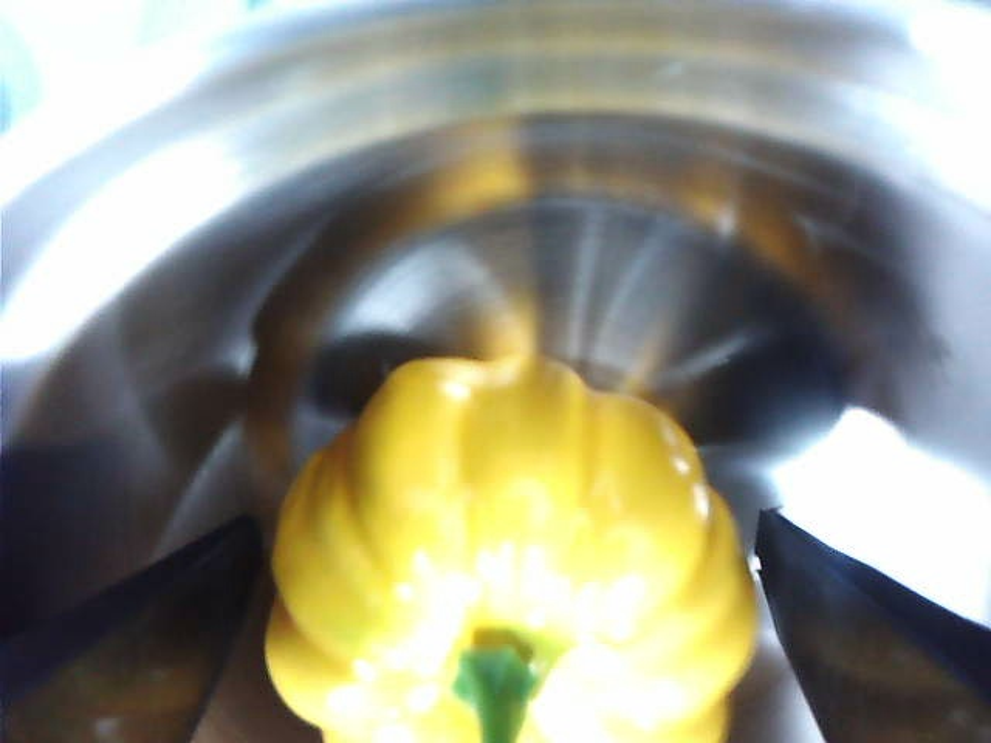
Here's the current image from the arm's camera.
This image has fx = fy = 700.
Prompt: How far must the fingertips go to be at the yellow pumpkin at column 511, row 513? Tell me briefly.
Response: The yellow pumpkin at column 511, row 513 lies roughly 3.9 centimetres from the fingertips.

